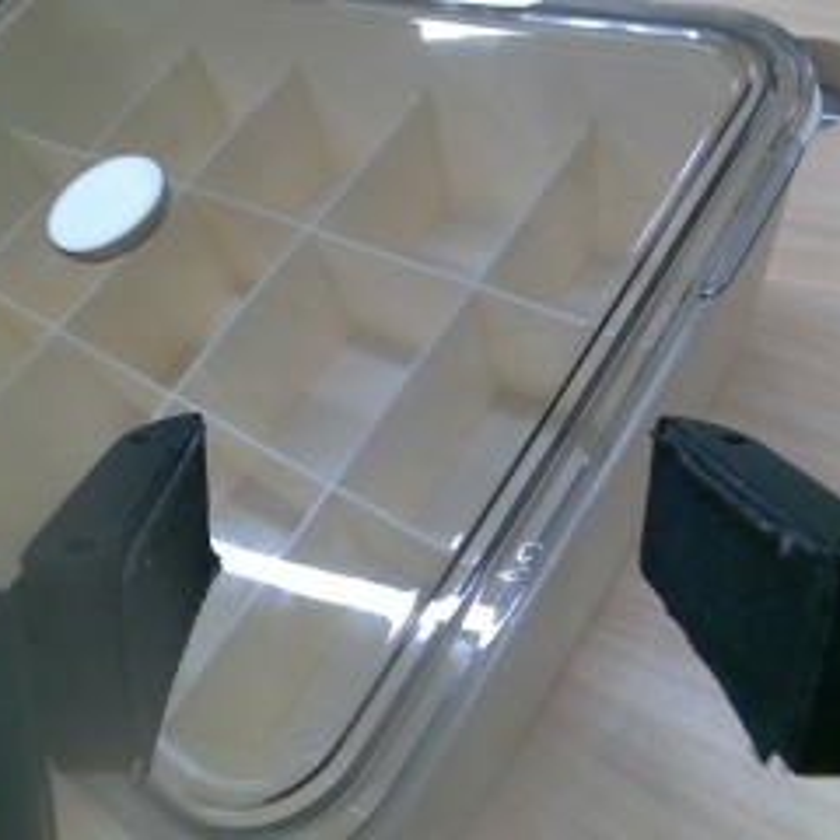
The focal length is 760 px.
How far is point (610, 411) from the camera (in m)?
0.13
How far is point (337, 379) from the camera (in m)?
0.25
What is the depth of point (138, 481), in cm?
8.4
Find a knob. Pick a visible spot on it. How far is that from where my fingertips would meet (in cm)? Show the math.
Where the fingertips would meet: at (418, 478), depth ≈ 11.2 cm
Knob: at (106, 208), depth ≈ 20.1 cm
Ahead = object depth - fingertip depth = 20.1 - 11.2 = 8.9 cm
Right of the fingertips ≈ -7.6 cm
Down from the fingertips ≈ -6.5 cm
Total distance = √(ahead² + right² + down²) = √(8.9² + (-7.6)² + (-6.5)²) = 13.4 cm
